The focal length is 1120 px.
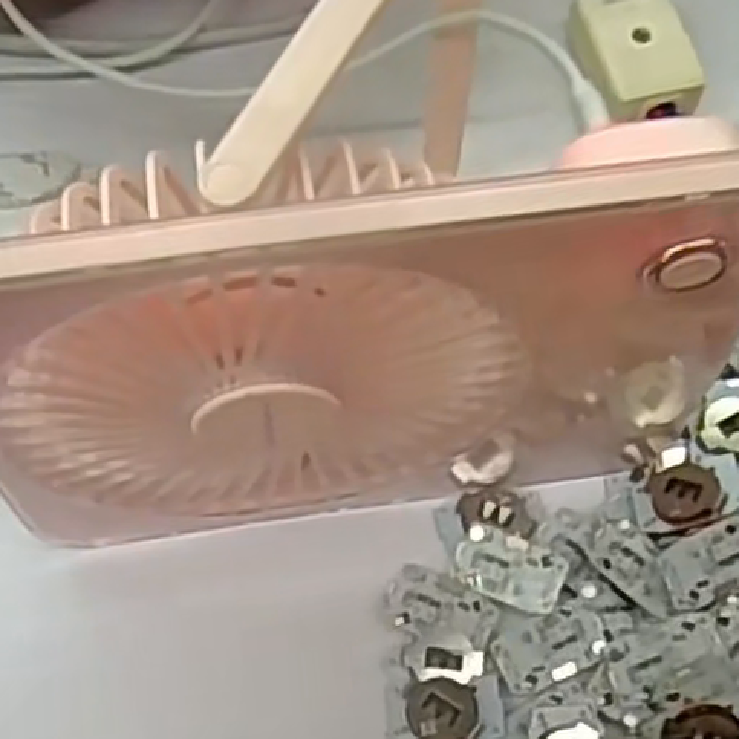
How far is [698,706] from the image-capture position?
27.7 cm

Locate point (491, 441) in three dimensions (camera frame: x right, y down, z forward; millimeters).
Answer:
(35, 21, 321)

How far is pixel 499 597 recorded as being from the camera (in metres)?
0.30

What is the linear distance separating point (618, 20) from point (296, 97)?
0.652 feet

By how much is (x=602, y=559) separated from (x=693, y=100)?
159 mm

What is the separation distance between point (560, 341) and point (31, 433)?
0.491ft

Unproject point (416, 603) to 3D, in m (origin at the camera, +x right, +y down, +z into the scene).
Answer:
(0.013, 0.064, 0.300)

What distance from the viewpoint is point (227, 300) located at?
0.25 metres

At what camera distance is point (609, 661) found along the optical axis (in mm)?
290

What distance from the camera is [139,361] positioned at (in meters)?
0.25

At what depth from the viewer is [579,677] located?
0.951 ft

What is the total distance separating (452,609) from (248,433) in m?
0.08

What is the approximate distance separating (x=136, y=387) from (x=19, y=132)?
0.15 metres

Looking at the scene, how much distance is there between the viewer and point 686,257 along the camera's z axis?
0.22 metres

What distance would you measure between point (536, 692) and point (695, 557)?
0.05 meters

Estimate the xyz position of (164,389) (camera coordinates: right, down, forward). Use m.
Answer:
(-0.047, 0.005, 0.255)

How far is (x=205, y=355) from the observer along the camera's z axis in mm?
251

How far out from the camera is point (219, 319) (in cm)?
24.7
